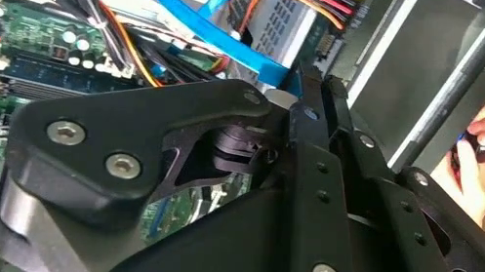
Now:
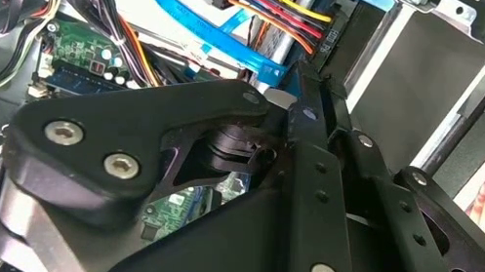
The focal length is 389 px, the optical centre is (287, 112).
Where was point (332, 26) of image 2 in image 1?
[363, 2]
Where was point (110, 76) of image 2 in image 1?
[77, 61]
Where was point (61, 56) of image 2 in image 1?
[12, 42]
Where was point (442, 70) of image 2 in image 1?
[429, 31]
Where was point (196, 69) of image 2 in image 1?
[181, 46]
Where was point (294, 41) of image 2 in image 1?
[316, 16]
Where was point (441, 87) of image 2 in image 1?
[431, 47]
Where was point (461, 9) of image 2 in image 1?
out of view
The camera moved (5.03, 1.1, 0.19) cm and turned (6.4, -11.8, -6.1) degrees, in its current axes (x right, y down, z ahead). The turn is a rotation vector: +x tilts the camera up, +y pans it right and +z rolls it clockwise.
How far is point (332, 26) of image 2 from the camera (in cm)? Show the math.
Same point in image 1: (363, 2)
Lens distortion: small
Corrected for the turn = (363, 2) rotated by (-6.4, 11.8, 6.1) degrees = (458, 55)
Disparity in x = 458 - 332 = 126 px
Pixels from centre = 458 - 287 = 171 px
Depth = (focal length · move right - pixels from centre · move ahead) / disparity = (389 · 5.03 - 171 · 0.19) / 126 = (1956.67 - 32.49) / 126 = 1924.18 / 126 = 15.3 cm
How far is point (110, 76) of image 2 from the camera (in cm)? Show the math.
Same point in image 1: (77, 61)
Lens distortion: small
Corrected for the turn = (77, 61) rotated by (-6.4, 11.8, 6.1) degrees = (176, 91)
Disparity in x = 176 - 110 = 66 px
Pixels from centre = 176 - 287 = -111 px
Depth = (focal length · move right - pixels from centre · move ahead) / disparity = (389 · 5.03 - (-111) · 0.19) / 66 = (1956.67 - (-21.09)) / 66 = 1977.76 / 66 = 30.0 cm
